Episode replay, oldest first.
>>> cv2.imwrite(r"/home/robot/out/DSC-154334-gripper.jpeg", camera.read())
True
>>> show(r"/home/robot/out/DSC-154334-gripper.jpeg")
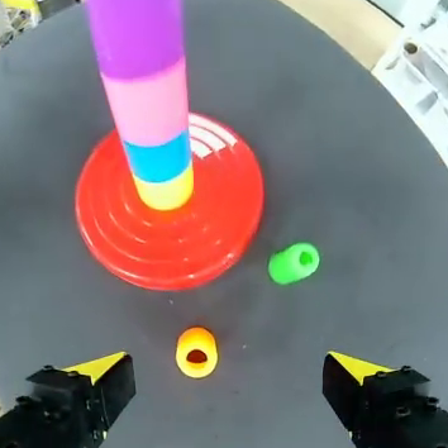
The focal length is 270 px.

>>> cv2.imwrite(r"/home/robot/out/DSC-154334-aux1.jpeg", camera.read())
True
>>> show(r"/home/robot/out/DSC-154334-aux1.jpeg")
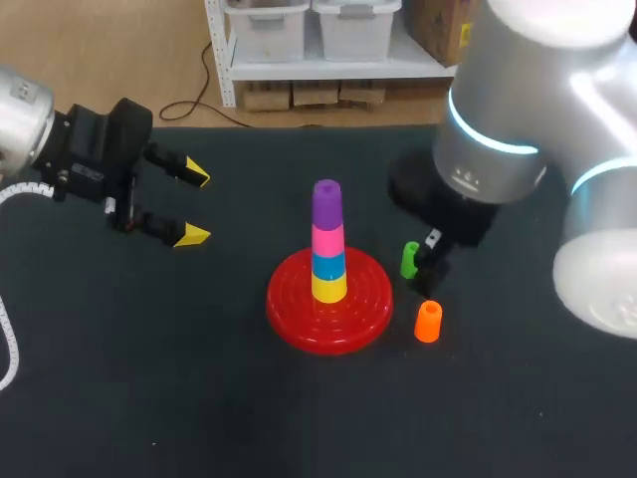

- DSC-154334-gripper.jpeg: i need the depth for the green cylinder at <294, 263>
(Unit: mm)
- about 186 millimetres
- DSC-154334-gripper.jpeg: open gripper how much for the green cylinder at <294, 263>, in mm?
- about 25 millimetres
